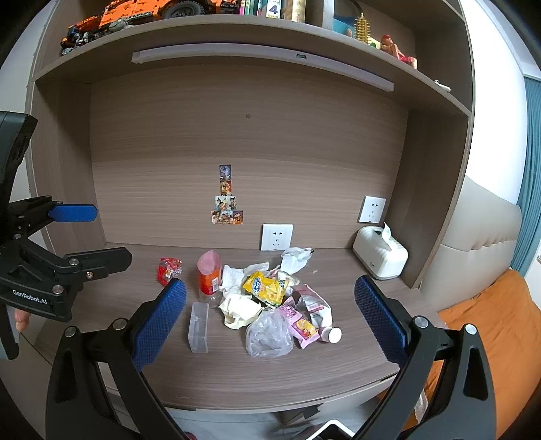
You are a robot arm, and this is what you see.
What's the 3D distance the tissue box seen at (380, 257) to the spot at (306, 273)? In centimeters, please. No need to be exact. Say it as you would aloud. Twenty-one centimetres.
From where this photo was taken, how far away is the tissue box seen at (380, 257)? In centimeters, please. No need to be exact. Say it as you would aloud. Fifty centimetres.
How much is the distance from the spot at (291, 108) to the spot at (357, 137)? In centimeters, please. No need to be exact. Say it as you would aloud. Twenty centimetres.
Of the spot at (312, 48) and the spot at (306, 273), which has the smaller depth? The spot at (312, 48).
As seen in the photo, which lies farther from the camera: the spot at (291, 108) or the spot at (280, 261)? The spot at (280, 261).
Next, the distance between the spot at (280, 261) and the spot at (162, 94). In centimeters, please. No need to be exact. Say it as you would aloud. Fifty-four centimetres.
what is distance between the spot at (241, 133) and the spot at (312, 48)
In centimeters, please. No need to be exact. Say it as you would aloud. Twenty-seven centimetres.
Out of the spot at (357, 137) and the spot at (162, 94), which is closer in? The spot at (162, 94).
